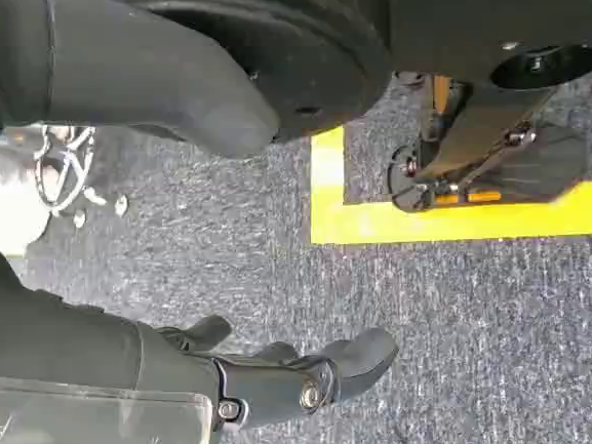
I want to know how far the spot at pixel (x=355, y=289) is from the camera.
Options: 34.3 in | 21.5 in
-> 21.5 in
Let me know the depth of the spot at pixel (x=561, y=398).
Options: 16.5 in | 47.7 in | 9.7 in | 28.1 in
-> 16.5 in
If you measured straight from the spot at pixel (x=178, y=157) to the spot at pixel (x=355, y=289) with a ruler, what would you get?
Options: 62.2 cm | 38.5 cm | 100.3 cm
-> 38.5 cm
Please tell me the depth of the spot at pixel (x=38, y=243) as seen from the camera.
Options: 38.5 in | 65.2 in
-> 38.5 in
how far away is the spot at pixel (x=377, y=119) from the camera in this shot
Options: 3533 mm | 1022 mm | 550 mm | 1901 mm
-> 550 mm
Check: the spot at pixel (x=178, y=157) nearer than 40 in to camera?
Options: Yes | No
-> Yes
